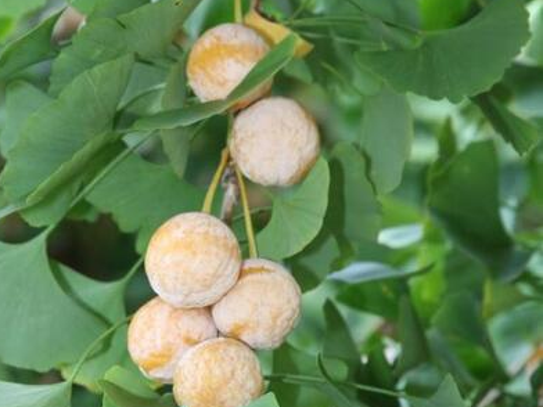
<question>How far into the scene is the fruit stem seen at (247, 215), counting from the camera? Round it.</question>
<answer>54 cm</answer>
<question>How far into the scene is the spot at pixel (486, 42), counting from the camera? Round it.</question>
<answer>55 cm</answer>
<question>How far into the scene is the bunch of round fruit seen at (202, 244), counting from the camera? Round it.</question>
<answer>51 cm</answer>
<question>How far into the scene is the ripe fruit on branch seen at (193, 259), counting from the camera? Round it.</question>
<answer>51 cm</answer>
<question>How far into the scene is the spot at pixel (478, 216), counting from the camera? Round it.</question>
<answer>68 cm</answer>
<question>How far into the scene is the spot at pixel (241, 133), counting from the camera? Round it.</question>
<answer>54 cm</answer>
